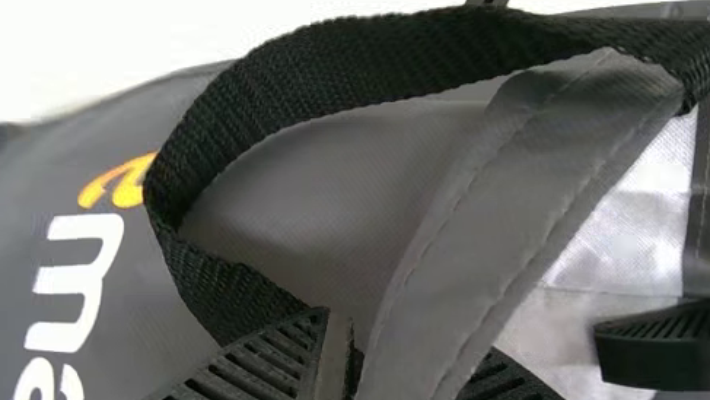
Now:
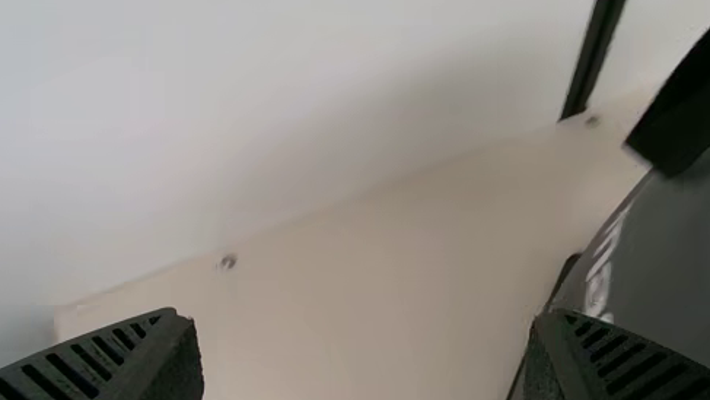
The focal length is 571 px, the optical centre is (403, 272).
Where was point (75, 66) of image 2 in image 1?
out of view
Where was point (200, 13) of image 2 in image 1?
out of view
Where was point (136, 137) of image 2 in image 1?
out of view
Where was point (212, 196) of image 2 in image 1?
out of view
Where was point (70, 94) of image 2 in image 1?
out of view
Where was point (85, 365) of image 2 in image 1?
on the gripper
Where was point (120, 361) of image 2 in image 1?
on the gripper
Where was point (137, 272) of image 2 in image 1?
out of view
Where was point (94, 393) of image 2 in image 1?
on the gripper
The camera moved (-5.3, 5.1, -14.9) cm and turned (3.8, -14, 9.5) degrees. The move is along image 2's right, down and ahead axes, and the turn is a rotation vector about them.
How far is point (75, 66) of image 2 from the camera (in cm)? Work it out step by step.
Match in image 1: out of view, so can't triangulate
Depth ≈ 36.2 cm
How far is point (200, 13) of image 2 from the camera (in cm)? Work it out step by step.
Match in image 1: out of view, so can't triangulate
Depth ≈ 37.3 cm
